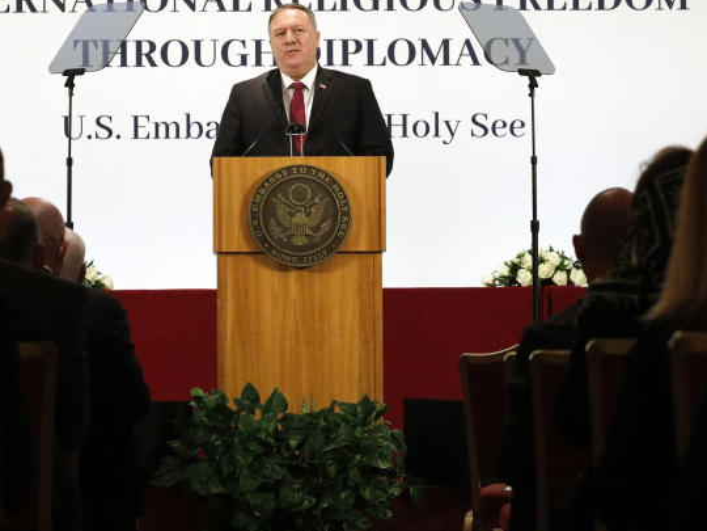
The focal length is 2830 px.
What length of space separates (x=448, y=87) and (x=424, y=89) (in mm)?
126

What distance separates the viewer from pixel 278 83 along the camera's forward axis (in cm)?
1134

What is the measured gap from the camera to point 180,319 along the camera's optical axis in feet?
35.7

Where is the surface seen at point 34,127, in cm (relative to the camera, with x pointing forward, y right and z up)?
(1522, -171, 74)

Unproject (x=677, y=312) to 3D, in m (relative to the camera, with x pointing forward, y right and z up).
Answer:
(4.08, 0.47, -0.07)

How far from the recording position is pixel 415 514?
9450 millimetres

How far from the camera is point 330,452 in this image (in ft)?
29.6

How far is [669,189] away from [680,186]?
0.07ft

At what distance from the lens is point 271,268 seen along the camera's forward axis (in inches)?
367

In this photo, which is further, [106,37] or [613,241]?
[106,37]

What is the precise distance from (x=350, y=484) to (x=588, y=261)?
116 inches

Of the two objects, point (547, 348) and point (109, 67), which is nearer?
point (547, 348)

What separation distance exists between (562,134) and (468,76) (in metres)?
0.65

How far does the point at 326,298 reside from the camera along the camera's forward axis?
9312mm

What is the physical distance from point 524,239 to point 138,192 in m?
2.10

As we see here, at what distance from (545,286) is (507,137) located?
443 centimetres

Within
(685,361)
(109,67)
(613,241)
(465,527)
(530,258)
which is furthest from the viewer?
(109,67)

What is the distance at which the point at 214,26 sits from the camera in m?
15.1

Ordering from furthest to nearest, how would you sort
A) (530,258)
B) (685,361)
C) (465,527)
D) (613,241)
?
(530,258)
(465,527)
(613,241)
(685,361)

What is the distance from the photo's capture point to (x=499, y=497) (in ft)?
26.2

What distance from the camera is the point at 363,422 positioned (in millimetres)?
9157

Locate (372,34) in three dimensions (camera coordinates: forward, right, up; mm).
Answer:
(15023, 100, 1219)

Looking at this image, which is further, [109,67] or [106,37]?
[109,67]
